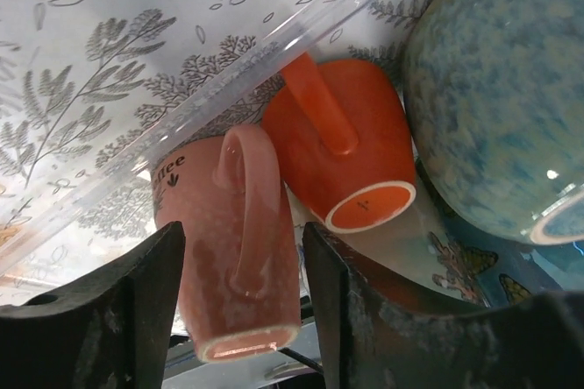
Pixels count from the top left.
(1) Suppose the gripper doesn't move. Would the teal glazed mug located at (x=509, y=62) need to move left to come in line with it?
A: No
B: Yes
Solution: B: Yes
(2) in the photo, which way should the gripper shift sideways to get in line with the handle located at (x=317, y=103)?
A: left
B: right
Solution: B: right
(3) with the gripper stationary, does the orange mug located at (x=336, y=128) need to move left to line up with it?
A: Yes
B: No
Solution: A: Yes
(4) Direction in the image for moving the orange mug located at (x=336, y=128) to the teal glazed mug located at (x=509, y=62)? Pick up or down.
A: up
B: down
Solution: A: up
